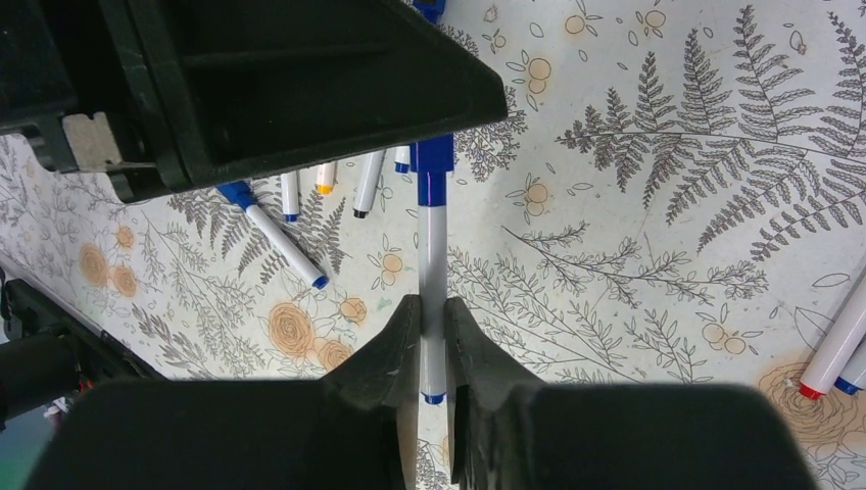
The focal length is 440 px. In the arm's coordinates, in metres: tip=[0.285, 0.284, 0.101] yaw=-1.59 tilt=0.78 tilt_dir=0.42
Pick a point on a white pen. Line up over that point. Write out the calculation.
White pen: pixel (368, 189)
Going straight down, the gripper lands at: (507, 253)
Error right in the image ~ -0.081 m
Error up in the image ~ 0.033 m
Image right, in the arm's axes = (cos(yaw), sin(yaw)) = (cos(-1.59), sin(-1.59)) = (-0.019, -1.000)
Image up, in the arm's axes = (-sin(yaw), cos(yaw)) = (1.000, -0.019)
Move = error right * image right + error up * image up = -0.081 * (-0.019, -1.000) + 0.033 * (1.000, -0.019) = (0.035, 0.080) m
Target = tip + move = (0.285, 0.284) + (0.035, 0.080) = (0.320, 0.364) m
Distance to move = sqrt(0.035**2 + 0.080**2) = 0.087 m
Lined up to begin with (within 0.02 m)? 0.087 >= 0.02, so no
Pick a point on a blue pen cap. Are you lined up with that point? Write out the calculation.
Blue pen cap: pixel (843, 385)
Going straight down, the gripper lands at: (507, 253)
Error right in the image ~ 0.147 m
Error up in the image ~ -0.045 m
Image right, in the arm's axes = (cos(yaw), sin(yaw)) = (cos(-1.59), sin(-1.59)) = (-0.019, -1.000)
Image up, in the arm's axes = (-sin(yaw), cos(yaw)) = (1.000, -0.019)
Move = error right * image right + error up * image up = 0.147 * (-0.019, -1.000) + (-0.045) * (1.000, -0.019) = (-0.048, -0.146) m
Target = tip + move = (0.285, 0.284) + (-0.048, -0.146) = (0.237, 0.138) m
Distance to move = sqrt((-0.048)**2 + (-0.146)**2) = 0.154 m
Lined up (within 0.02 m)? 0.154 >= 0.02, so no
